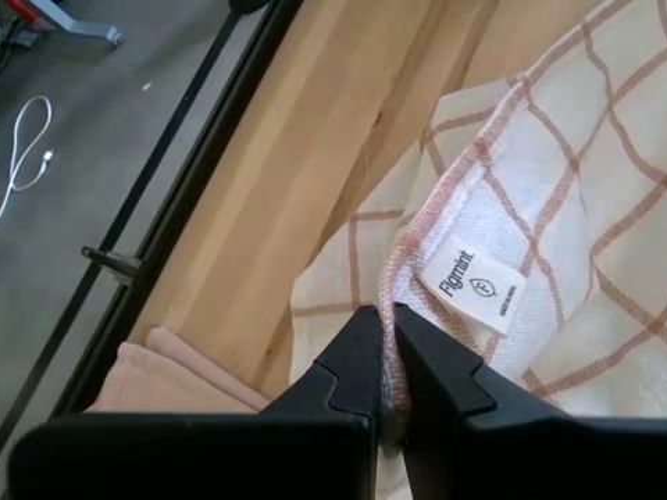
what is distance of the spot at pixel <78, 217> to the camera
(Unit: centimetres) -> 175.2 cm
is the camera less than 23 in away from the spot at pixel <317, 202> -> yes
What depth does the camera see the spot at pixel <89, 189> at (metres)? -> 1.782 m
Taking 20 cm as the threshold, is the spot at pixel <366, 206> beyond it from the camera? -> yes
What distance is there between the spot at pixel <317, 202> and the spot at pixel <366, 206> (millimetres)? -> 47 mm
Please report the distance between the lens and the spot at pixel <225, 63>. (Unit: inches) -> 66.3 in
